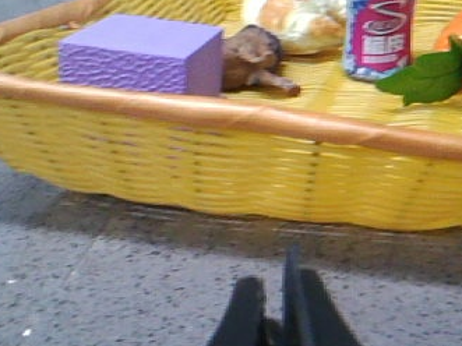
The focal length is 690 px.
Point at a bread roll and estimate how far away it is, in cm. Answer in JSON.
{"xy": [300, 7], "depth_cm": 48.3}
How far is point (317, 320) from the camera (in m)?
0.095
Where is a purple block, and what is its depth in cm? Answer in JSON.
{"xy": [123, 50], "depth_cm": 30.3}
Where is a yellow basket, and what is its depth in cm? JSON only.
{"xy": [334, 154], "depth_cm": 24.5}
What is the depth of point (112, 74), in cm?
30.6
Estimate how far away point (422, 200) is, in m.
0.263
